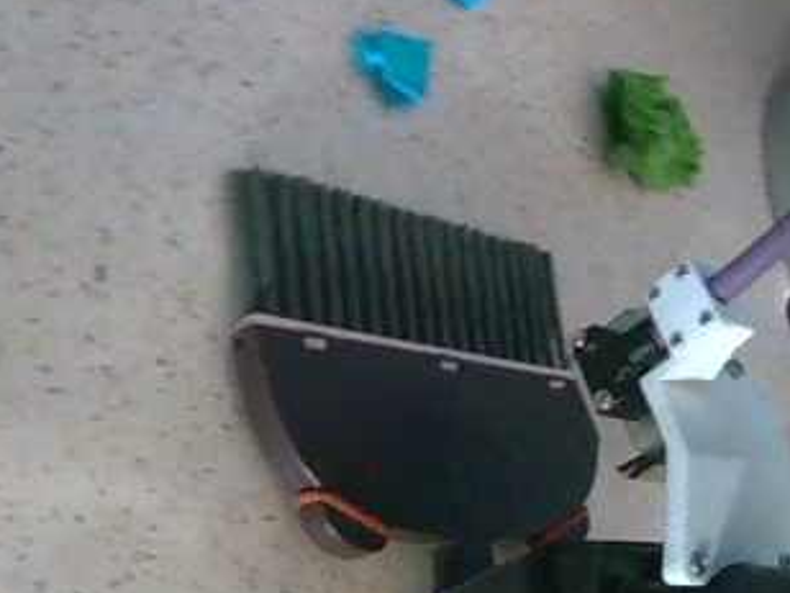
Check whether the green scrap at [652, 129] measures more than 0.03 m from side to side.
yes
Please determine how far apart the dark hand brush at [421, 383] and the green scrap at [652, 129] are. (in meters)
roughly 0.192 m
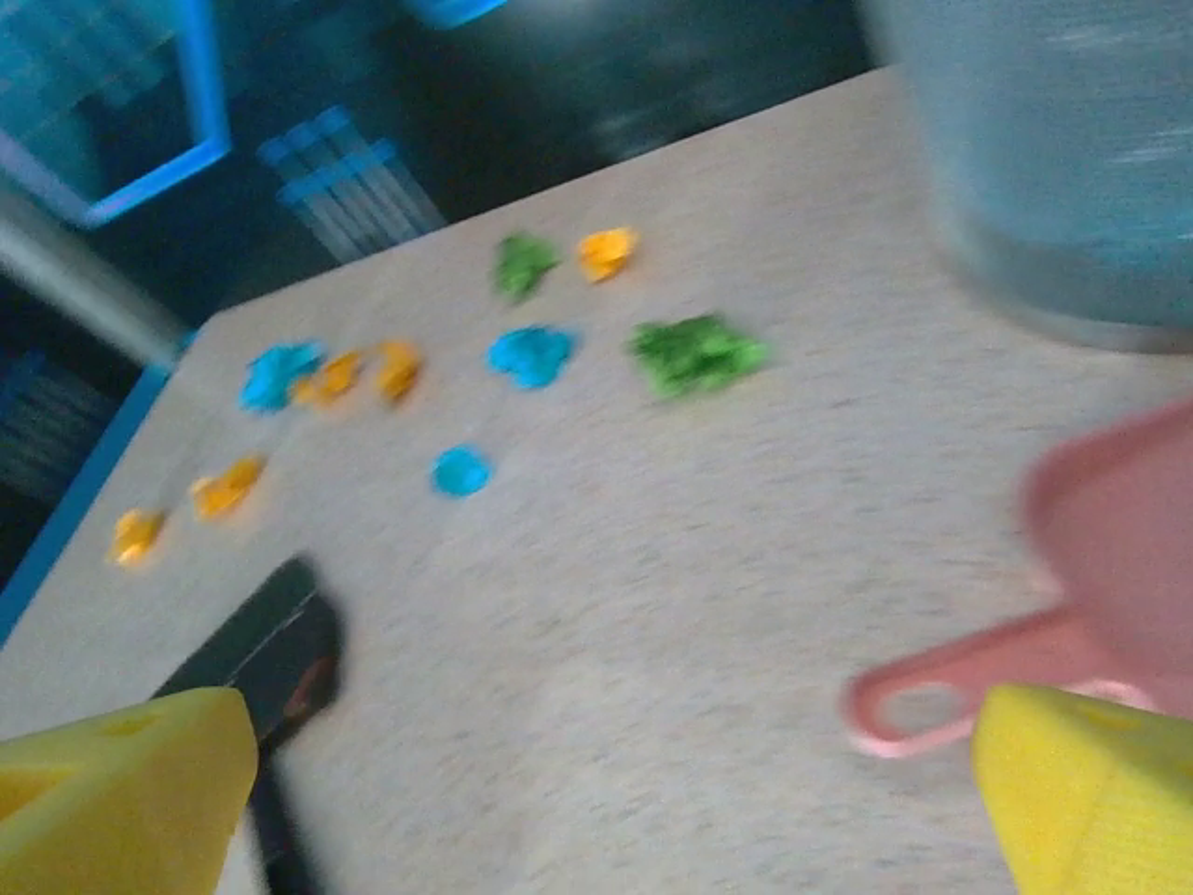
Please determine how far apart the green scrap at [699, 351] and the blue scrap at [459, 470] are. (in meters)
roughly 0.166 m
